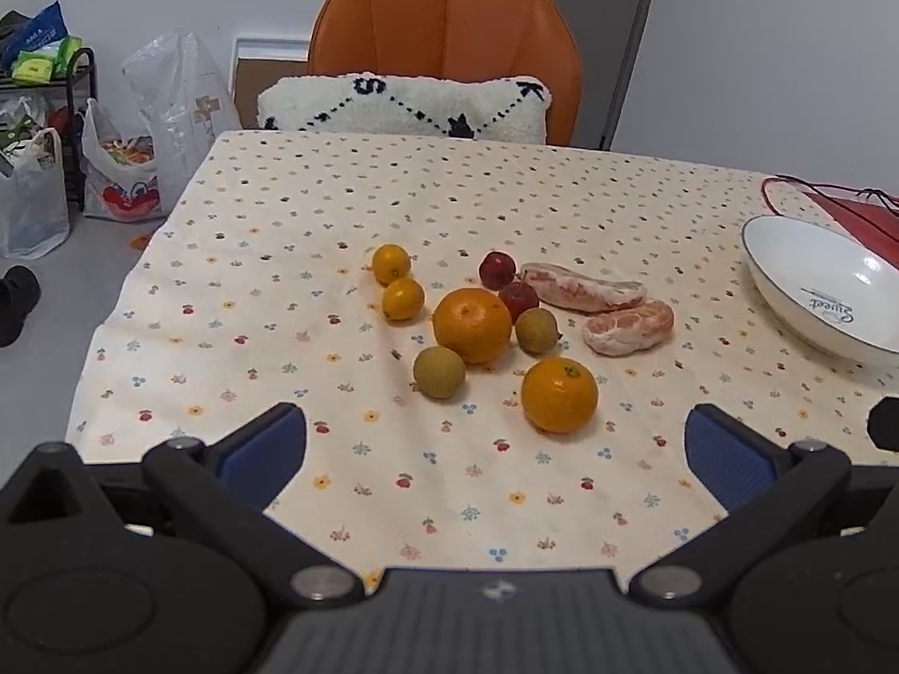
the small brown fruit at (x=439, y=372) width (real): 2.7 cm
